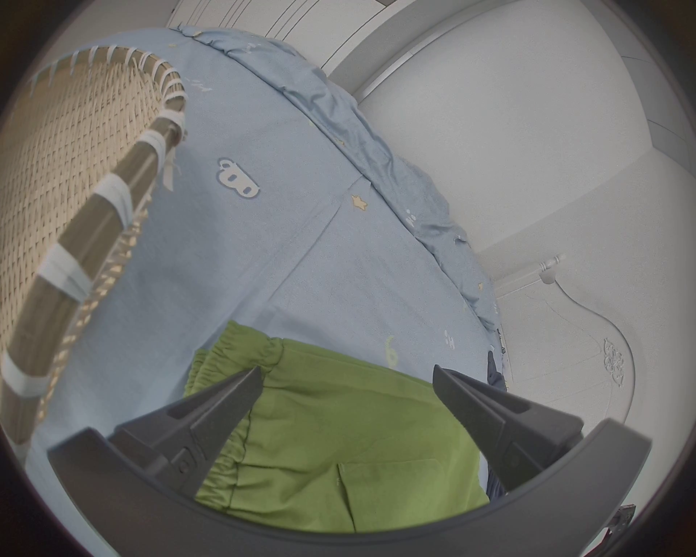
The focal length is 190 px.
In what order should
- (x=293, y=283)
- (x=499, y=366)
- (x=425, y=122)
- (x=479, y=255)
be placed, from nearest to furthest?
(x=293, y=283), (x=499, y=366), (x=425, y=122), (x=479, y=255)

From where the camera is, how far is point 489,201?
1.182 metres

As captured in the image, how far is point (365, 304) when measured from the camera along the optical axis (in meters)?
0.199

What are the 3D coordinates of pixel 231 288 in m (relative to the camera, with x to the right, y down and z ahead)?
(-0.077, 0.006, 0.112)

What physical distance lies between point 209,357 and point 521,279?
1463 mm

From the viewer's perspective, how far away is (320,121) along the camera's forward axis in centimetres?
33.1

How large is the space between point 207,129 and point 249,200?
0.113 meters

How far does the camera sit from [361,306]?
19.3 cm

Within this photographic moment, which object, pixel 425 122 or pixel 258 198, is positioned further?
pixel 425 122

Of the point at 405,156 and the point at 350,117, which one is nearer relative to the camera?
the point at 350,117

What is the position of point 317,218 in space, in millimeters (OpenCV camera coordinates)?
(-34, -67, 203)

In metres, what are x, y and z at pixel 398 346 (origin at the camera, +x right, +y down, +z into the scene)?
(0.060, 0.080, 0.211)

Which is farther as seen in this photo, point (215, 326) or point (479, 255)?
point (479, 255)

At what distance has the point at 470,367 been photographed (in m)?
0.364

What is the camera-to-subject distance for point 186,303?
8.8 cm

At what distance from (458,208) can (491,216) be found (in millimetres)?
303

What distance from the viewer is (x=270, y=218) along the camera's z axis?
158 millimetres

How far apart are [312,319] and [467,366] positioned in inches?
15.49

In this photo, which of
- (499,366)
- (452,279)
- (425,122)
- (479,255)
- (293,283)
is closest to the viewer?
(293,283)

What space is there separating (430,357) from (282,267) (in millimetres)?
240

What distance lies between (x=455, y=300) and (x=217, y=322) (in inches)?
20.03

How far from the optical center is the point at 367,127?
0.377 meters

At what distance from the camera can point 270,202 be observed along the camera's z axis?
164 mm
